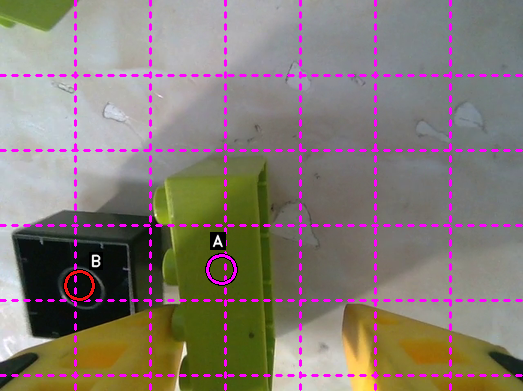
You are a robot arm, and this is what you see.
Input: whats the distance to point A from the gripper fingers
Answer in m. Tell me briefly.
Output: approx 0.032m
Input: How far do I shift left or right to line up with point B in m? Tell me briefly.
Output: 0.051m left, approximately.
